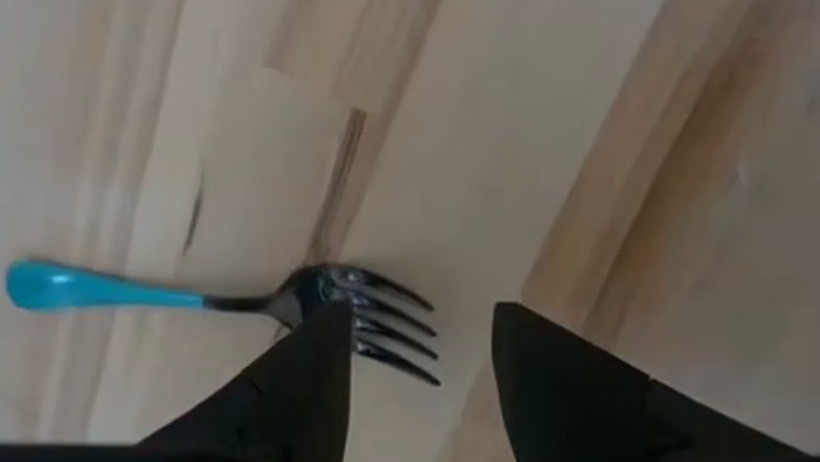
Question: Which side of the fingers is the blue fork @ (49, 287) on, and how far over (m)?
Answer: For the blue fork @ (49, 287): 0.121 m left.

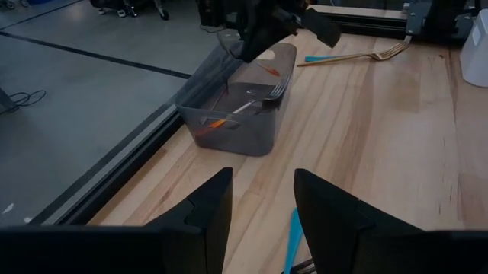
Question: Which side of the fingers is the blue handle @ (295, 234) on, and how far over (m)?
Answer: For the blue handle @ (295, 234): 0.043 m right.

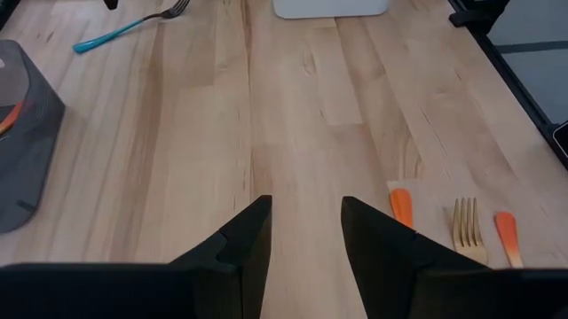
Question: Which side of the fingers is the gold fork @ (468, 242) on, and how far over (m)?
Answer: For the gold fork @ (468, 242): 0.161 m right.

